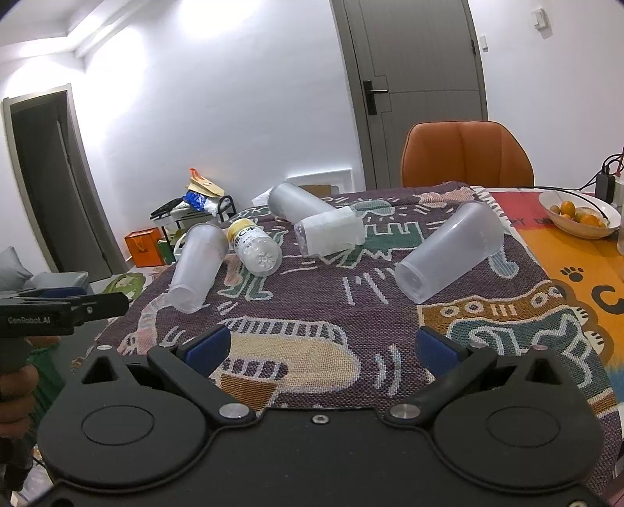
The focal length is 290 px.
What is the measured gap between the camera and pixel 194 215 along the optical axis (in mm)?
2064

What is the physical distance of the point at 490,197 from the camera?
1.852ft

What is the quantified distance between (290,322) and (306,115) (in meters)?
1.732

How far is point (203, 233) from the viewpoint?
465 mm

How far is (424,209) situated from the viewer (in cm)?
56.5

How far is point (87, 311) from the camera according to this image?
0.498ft

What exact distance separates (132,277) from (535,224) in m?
2.900

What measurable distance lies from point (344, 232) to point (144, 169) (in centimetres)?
240.4

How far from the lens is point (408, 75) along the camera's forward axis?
59.07 inches

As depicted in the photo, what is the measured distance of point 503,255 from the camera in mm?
362

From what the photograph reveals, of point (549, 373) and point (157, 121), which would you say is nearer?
point (549, 373)

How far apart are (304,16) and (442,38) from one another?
0.900 m

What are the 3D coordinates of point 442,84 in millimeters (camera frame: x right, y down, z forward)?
(780, -1109, 1482)

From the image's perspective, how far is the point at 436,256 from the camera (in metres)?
0.322

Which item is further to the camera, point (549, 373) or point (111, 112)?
point (111, 112)

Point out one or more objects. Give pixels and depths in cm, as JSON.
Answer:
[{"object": "patterned cloth", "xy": [312, 296], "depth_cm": 39.3}]

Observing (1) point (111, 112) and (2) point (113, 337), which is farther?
(1) point (111, 112)

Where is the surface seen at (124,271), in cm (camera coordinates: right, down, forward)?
(-198.3, 12.7, 248.1)
